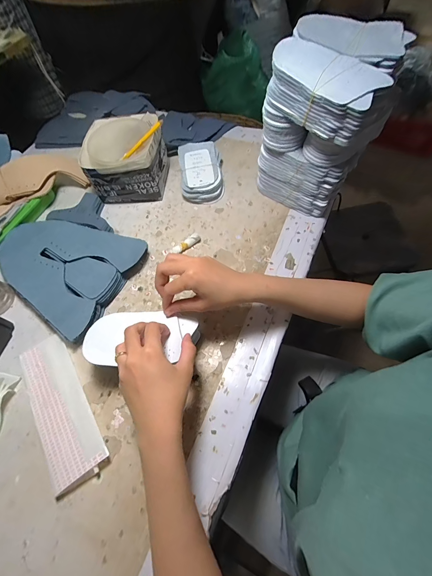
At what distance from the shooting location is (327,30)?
37.3 cm

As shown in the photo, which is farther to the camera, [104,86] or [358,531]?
[104,86]

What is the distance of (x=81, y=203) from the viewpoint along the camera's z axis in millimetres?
536

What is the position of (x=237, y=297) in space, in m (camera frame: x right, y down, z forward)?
(0.027, 0.013, 0.353)

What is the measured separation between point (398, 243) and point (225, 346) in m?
0.746

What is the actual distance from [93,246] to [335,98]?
41.6 centimetres

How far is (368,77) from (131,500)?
582 mm

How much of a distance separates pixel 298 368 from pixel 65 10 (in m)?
2.107

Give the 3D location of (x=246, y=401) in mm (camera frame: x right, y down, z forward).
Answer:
(42, 155, 378)

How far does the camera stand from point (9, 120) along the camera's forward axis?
0.999m

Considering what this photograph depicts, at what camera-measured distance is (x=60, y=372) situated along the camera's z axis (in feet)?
1.339

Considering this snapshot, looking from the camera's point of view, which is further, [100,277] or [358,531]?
[100,277]

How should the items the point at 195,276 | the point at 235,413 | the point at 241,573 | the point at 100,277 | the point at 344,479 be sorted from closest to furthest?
the point at 344,479 < the point at 195,276 < the point at 235,413 < the point at 100,277 < the point at 241,573

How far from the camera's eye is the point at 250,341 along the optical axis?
16.39 inches

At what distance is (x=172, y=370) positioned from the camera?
30.4 centimetres

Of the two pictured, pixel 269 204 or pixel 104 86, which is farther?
pixel 104 86

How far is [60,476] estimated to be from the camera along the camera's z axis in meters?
0.339

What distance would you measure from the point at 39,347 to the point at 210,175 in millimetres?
421

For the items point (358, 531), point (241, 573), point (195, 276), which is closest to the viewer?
point (358, 531)

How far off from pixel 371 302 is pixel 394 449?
0.207 m

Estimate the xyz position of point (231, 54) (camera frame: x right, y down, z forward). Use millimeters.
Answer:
(88, -1353, 1606)

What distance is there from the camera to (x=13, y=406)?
398 millimetres

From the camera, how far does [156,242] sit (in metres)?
0.520
